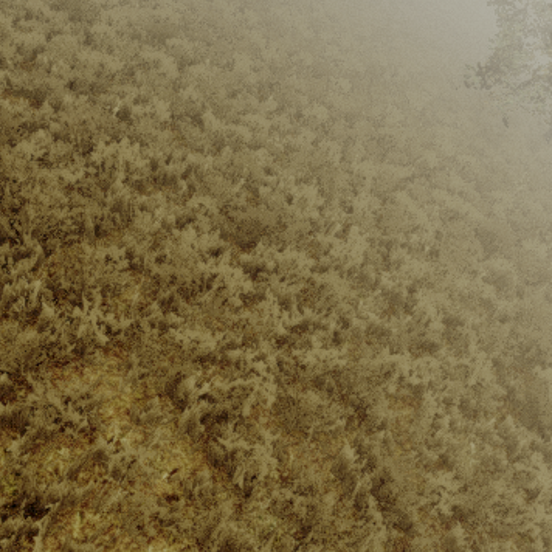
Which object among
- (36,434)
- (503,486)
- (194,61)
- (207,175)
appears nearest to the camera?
(36,434)

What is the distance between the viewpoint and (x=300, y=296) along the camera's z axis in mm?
6496

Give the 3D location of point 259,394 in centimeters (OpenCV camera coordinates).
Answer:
(-10, 108, 495)

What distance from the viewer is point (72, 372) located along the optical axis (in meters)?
4.97

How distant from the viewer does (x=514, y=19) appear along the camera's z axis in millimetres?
16997

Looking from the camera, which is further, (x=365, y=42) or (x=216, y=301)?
(x=365, y=42)

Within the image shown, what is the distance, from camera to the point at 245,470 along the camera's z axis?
14.0ft

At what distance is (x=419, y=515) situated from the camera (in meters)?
5.14

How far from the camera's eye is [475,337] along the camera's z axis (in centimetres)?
699

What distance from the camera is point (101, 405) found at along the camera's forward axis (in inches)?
190

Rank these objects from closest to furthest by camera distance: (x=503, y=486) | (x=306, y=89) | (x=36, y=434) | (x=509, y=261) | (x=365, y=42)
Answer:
(x=36, y=434)
(x=503, y=486)
(x=509, y=261)
(x=306, y=89)
(x=365, y=42)

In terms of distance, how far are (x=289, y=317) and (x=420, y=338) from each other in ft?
6.12

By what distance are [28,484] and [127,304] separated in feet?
6.83

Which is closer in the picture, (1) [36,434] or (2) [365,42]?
(1) [36,434]

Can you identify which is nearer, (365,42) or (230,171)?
(230,171)

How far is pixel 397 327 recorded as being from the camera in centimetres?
652

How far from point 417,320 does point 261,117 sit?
4.56 m

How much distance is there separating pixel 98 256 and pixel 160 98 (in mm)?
3952

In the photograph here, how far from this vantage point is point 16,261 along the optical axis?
5.52m

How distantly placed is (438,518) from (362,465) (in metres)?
0.96

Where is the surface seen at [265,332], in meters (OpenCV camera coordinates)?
(-0.06, 0.61, 5.89)

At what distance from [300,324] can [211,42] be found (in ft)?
26.3

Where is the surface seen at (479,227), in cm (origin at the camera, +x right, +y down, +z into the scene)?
(443, -106, 1011)
